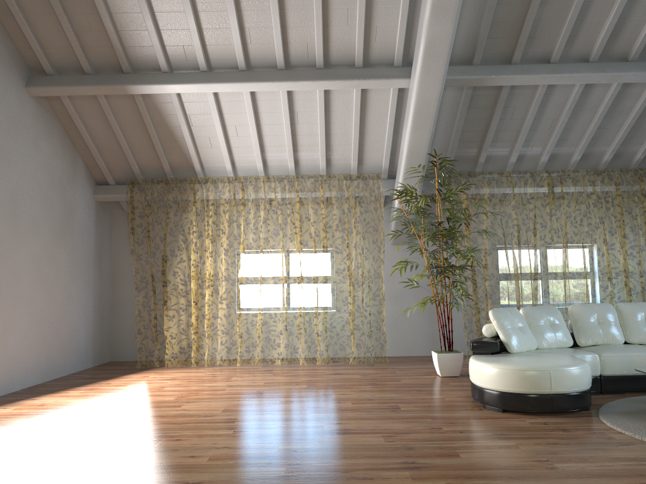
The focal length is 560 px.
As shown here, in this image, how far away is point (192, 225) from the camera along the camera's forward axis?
54.2 ft

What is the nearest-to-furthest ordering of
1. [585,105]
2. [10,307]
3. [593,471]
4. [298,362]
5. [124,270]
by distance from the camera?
[593,471] < [10,307] < [585,105] < [124,270] < [298,362]

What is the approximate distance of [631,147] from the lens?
7447 mm

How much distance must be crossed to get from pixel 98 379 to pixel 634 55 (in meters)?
7.04

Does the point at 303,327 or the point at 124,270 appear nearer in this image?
the point at 124,270

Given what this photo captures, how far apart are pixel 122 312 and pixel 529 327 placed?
582 centimetres

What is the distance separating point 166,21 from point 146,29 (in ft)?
0.83

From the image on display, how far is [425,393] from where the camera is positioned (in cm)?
524

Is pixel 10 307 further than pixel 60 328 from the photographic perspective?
No

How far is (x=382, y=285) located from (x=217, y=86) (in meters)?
8.20

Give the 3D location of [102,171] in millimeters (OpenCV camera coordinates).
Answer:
(-3016, -962, 7652)

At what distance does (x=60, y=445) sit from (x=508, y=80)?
5421 millimetres

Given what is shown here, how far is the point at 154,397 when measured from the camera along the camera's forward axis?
5.31m

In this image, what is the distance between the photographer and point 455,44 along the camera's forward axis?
19.6 ft

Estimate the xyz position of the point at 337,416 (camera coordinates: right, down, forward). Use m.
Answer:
(0.12, 1.36, 4.36)

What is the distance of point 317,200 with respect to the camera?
15028mm

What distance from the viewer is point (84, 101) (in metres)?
6.63

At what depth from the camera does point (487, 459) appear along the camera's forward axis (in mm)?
3187

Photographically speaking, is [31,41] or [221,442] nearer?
[221,442]

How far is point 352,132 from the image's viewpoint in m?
7.13

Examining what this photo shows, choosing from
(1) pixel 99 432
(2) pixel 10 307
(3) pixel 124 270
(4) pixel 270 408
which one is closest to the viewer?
(1) pixel 99 432

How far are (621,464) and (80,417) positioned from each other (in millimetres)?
3853

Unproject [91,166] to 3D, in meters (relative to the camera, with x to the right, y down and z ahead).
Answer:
(-3.17, -1.04, 7.66)
